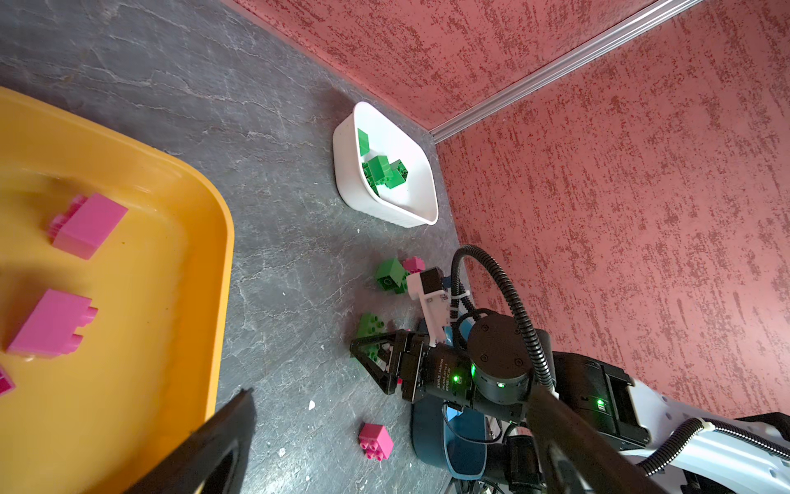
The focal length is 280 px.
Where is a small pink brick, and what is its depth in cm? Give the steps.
Position in the image: (80, 229)
Edges: (68, 210), (105, 239)
Apparent size = sqrt((105 - 68)**2 + (239 - 210)**2) = 47 px
Physical size ~ 2.9 cm
Depth = focal length * physical size / apparent size = 280 * 2.9 / 47 = 17.3 cm
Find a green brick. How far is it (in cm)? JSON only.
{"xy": [391, 273], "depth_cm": 45.1}
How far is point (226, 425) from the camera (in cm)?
7.9
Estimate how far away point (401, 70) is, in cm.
59.9
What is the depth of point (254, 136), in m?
0.34
